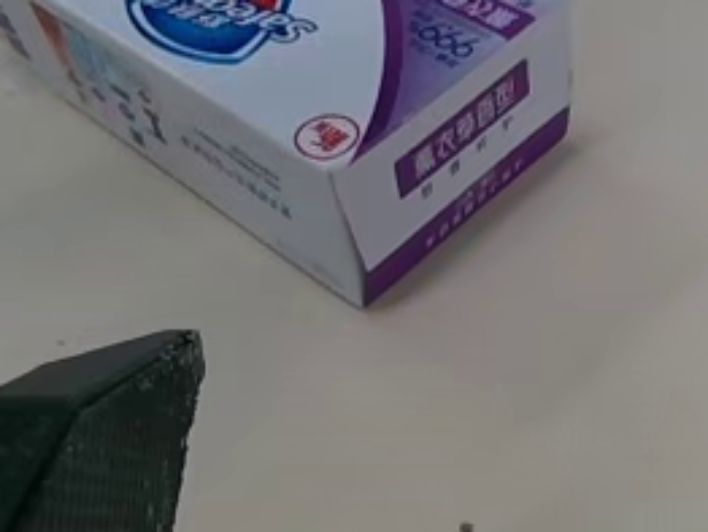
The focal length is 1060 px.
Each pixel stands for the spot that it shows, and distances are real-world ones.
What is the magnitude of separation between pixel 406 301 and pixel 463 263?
0.013 meters

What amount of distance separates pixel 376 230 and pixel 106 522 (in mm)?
99

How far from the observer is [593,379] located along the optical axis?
165 mm

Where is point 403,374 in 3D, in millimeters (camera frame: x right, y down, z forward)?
(9, 18, 172)

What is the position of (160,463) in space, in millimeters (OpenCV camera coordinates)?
(-17, 17, 94)

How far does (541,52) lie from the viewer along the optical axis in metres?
0.184

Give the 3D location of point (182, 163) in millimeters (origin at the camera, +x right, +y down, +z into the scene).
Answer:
(-31, -19, 200)

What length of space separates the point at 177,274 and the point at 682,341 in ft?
0.293

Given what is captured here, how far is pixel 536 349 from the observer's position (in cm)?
17.1

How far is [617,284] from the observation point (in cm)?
17.8

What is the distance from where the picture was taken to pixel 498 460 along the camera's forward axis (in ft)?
0.512

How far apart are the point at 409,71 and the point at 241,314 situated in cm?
5.1

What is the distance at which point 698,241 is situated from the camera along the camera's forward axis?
18.2cm

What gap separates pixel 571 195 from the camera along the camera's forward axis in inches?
7.67

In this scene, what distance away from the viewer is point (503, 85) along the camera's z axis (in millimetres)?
180

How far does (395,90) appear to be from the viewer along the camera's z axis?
0.561 ft
